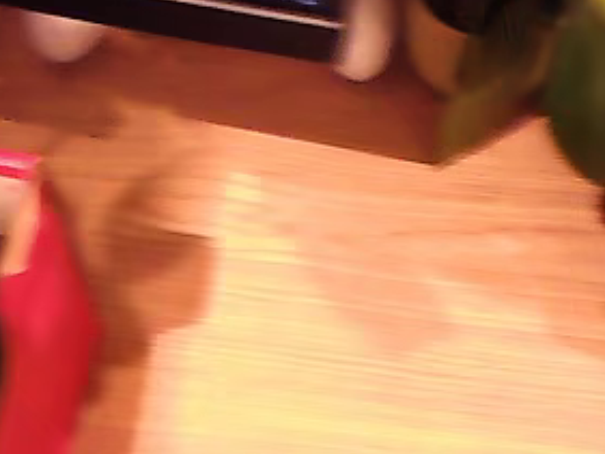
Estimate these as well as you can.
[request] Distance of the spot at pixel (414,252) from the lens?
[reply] roughly 0.390 m
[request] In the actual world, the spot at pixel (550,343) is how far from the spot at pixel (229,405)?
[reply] roughly 0.122 m
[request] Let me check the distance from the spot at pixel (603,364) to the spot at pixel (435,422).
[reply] roughly 0.067 m
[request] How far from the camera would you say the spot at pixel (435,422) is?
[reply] roughly 0.352 m
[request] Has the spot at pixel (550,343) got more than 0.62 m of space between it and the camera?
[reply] no
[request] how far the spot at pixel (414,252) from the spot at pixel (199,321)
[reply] roughly 0.090 m
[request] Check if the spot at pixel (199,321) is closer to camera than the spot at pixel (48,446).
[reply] no
